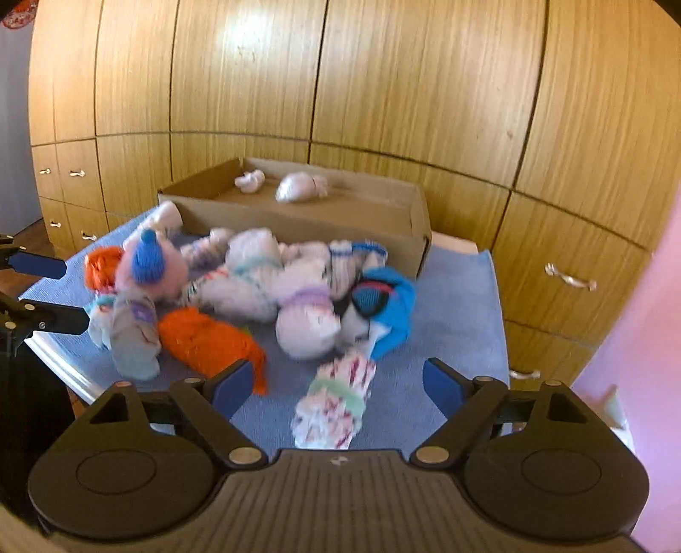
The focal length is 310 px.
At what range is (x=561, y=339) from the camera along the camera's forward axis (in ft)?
1.77

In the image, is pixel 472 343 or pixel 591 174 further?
pixel 591 174

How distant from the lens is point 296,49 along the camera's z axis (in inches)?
16.43

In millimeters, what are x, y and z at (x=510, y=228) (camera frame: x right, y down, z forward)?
(284, -104, 472)

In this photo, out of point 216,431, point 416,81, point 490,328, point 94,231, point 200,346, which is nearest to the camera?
point 216,431

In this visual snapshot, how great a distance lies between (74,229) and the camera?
33.31 inches

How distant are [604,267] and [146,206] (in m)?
1.03

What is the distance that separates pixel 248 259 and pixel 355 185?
11.62 inches

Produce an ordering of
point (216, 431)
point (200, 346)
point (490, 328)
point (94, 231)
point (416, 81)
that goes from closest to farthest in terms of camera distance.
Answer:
point (216, 431) → point (200, 346) → point (490, 328) → point (416, 81) → point (94, 231)

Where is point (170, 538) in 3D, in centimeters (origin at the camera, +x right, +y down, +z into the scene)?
(-2.6, 3.8, 3.2)

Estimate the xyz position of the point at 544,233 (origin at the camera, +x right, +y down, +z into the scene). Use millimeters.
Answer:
(345, -96, 454)

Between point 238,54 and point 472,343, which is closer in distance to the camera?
point 472,343

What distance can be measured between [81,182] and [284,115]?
0.76 m

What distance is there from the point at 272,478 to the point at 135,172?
84.9 centimetres

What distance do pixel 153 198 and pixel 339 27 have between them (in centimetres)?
58.1

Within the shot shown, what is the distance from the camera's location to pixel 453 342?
0.26m

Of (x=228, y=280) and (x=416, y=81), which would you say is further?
(x=416, y=81)

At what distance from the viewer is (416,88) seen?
1.331 ft

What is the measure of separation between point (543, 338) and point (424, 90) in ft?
1.70

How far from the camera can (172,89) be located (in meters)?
0.50

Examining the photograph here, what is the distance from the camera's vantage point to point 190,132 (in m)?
0.55

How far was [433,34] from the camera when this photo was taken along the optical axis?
347mm

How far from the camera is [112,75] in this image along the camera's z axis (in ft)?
1.65
